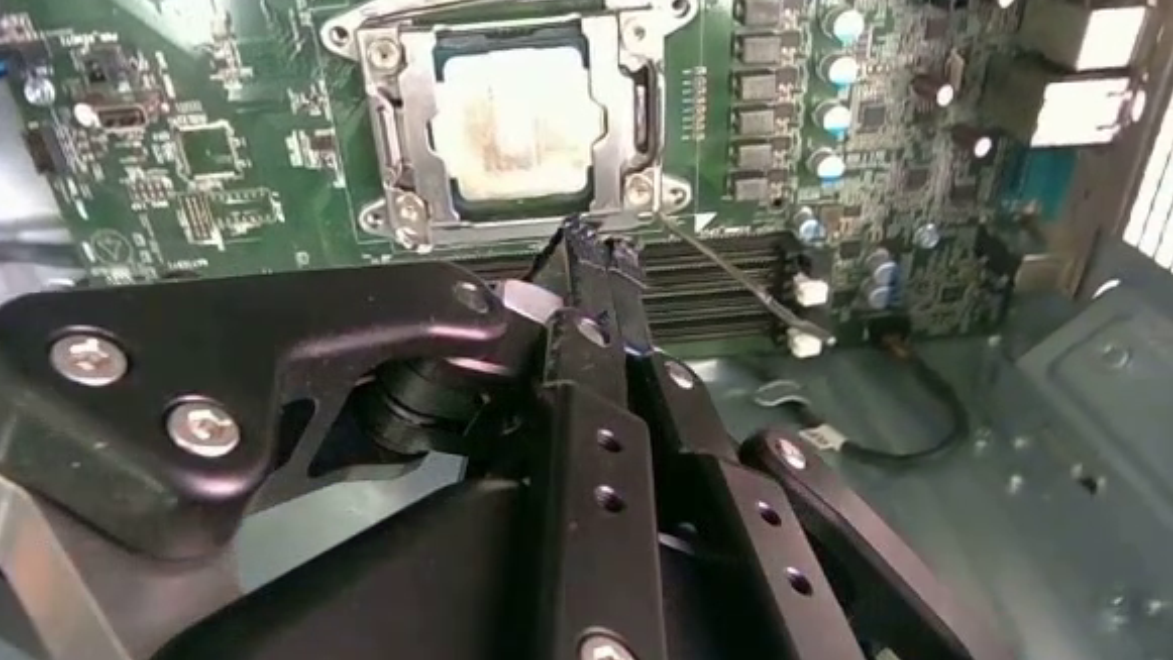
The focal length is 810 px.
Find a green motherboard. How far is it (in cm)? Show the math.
Position in the image: (320, 53)
Edge pixels: (15, 90), (978, 90)
Size in the image = 978 - 15 = 963 px
Real size: about 27.7 cm
Depth = focal length * real size / size in the image = 810 * 27.7 / 963 = 23.3 cm
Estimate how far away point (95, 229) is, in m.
0.249
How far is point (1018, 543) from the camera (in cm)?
20.7
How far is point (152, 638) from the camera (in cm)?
6.3
